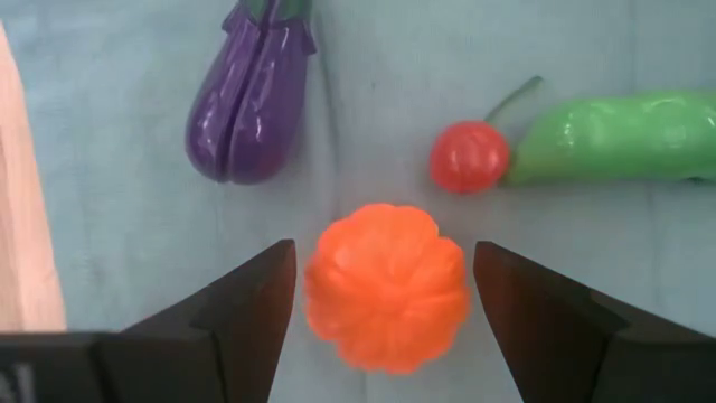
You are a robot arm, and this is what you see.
Q: Would a rightward swipe starting at the purple eggplant, as seen by the camera, head toward the small red fruit seen at [470, 157]?
A: yes
Q: In a mirror-image copy of this photo, is the green pod to the left or right of the purple eggplant?
A: left
Q: If the orange toy fruit seen at [385, 284] and the green pod swapped places, on which side of the orange toy fruit seen at [385, 284] would the green pod then be in the image, right or left?
A: left
Q: Splitting the image down the middle and listing items per half, on which half's list, right or left, does the light-blue cloth seen at [112, 202] not appear?
A: right
Q: If you stood in front of the camera looking at it, would the small red fruit seen at [470, 157] be on your left?
A: yes
